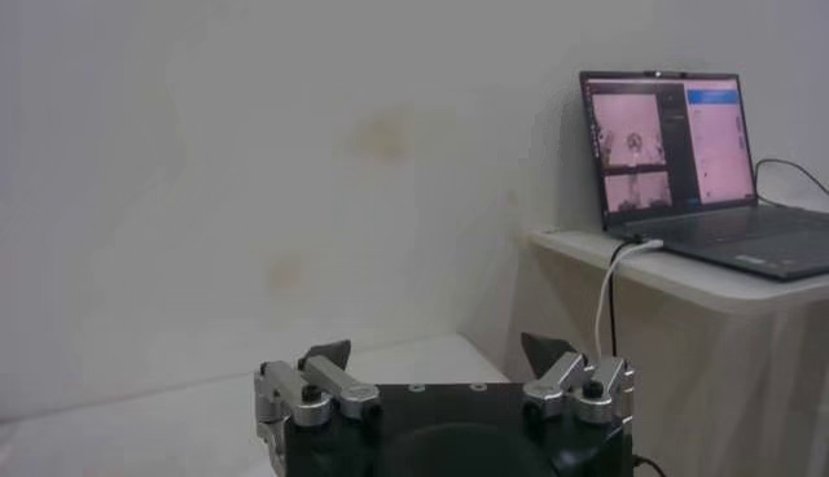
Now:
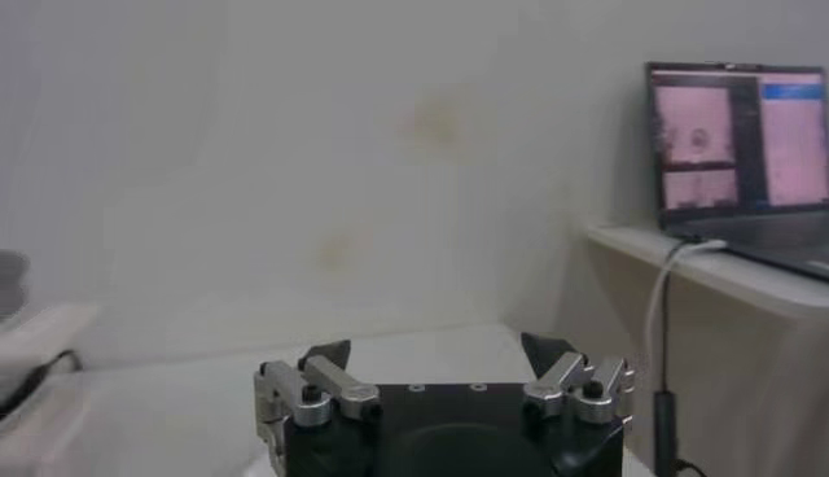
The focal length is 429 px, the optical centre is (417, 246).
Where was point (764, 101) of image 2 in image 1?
[690, 106]
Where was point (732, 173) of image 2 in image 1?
[665, 174]
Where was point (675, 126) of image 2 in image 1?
[611, 132]
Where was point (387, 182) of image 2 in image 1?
[331, 197]
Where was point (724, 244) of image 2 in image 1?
[662, 243]
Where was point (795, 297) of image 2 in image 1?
[727, 292]
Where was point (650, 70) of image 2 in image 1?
[585, 79]
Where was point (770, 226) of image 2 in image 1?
[702, 223]
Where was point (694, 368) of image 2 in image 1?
[645, 364]
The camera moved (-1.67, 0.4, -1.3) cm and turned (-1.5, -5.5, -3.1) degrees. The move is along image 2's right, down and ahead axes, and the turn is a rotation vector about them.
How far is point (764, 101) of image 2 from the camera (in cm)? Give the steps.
In image 1: (690, 106)
Lens distortion: small
Without the rotation = (690, 106) rotated by (1.5, 5.5, 3.1) degrees = (763, 100)
Shift in x = 763 − 764 = -1 px, too small to triangulate
Depth ≈ 72.6 cm
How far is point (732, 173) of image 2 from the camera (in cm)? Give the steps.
In image 1: (665, 174)
Lens distortion: small
Without the rotation = (665, 174) rotated by (1.5, 5.5, 3.1) degrees = (729, 173)
Shift in x = 729 − 732 = -3 px, too small to triangulate
Depth ≈ 70.0 cm
